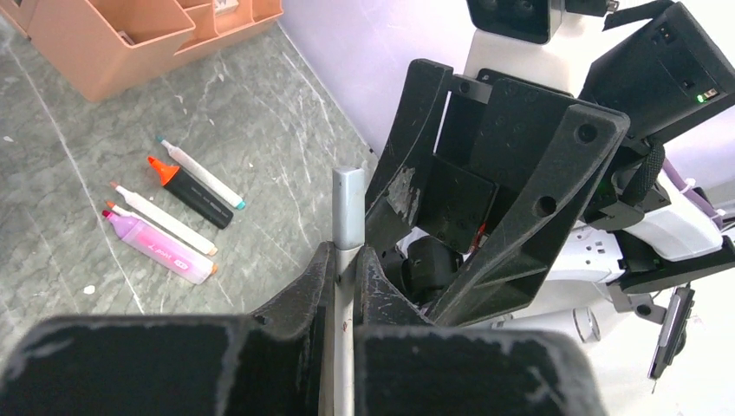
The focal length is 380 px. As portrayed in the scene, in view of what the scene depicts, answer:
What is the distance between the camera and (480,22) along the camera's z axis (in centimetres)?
18.1

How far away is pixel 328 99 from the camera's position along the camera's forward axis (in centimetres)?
65.5

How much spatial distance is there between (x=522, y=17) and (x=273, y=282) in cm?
36.0

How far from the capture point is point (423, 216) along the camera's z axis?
229 millimetres

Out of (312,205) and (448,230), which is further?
(312,205)

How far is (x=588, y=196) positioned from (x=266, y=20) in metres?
0.51

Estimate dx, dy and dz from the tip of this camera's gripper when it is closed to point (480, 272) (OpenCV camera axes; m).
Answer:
(0.054, 0.009, 0.008)

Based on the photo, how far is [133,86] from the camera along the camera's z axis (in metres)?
0.38

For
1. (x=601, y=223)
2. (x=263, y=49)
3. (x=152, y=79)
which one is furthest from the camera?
(x=263, y=49)

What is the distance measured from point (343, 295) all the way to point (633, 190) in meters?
0.25

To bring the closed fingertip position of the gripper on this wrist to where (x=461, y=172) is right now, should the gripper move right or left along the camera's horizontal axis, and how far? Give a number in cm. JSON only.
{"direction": "right", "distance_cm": 5.8}

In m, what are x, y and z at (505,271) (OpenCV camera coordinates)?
(0.066, 0.029, 0.176)

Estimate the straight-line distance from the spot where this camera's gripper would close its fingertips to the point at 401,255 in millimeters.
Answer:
443

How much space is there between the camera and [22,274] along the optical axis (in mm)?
264

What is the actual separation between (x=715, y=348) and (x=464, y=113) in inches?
51.14

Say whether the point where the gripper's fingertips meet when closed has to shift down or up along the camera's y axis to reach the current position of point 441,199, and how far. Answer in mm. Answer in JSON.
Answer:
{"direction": "up", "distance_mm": 24}

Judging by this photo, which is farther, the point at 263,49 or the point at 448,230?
the point at 263,49

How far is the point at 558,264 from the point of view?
17.98 inches

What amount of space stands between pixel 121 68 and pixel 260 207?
19.8 cm

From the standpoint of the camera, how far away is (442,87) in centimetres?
18.6

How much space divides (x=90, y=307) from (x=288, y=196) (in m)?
0.26

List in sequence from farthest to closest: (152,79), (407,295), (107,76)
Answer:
(407,295) → (152,79) → (107,76)

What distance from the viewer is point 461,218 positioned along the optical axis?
21.4 cm

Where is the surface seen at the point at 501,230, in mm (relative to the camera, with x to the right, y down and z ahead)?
(58, 8, 160)

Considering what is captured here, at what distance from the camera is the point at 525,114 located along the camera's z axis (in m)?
0.17

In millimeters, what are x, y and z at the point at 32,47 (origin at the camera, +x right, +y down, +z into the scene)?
(-288, -141, 320)

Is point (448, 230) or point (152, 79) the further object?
point (152, 79)
